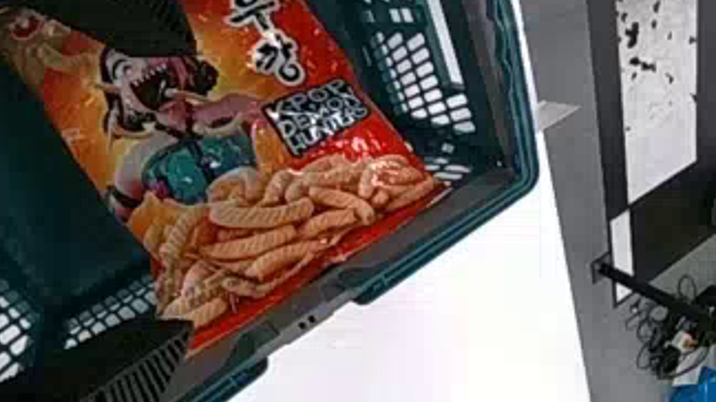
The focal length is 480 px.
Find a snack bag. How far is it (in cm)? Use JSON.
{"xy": [239, 151], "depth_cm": 24.5}
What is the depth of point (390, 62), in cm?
35.1
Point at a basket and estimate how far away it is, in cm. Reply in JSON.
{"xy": [420, 25], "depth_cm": 28.6}
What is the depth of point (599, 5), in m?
1.467
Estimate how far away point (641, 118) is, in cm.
171.2
